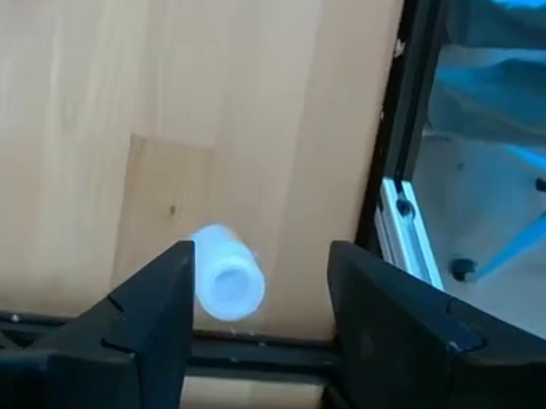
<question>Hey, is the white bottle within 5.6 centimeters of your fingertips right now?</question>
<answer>no</answer>
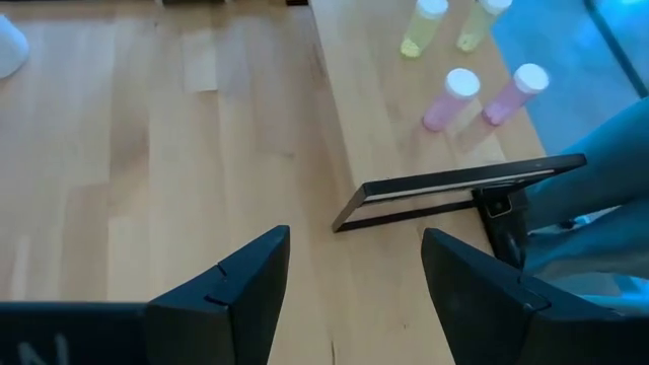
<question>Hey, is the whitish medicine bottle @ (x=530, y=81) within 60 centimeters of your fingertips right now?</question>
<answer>yes</answer>
